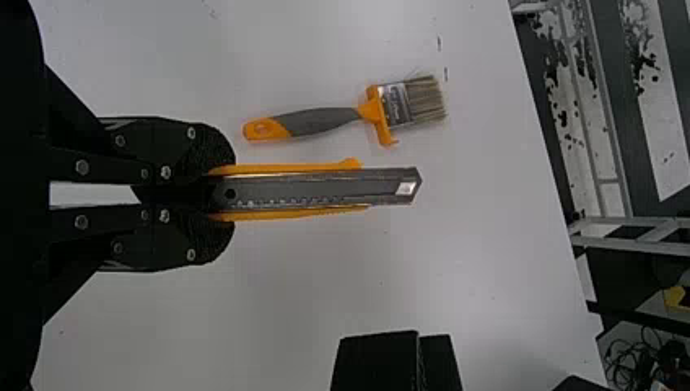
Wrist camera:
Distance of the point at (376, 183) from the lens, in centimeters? 18.5
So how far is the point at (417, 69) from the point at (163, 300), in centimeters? 34.9
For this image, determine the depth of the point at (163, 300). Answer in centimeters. 29.1
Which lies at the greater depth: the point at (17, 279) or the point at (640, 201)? point at (640, 201)
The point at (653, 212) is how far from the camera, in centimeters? 195.7
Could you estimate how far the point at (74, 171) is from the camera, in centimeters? 10.6
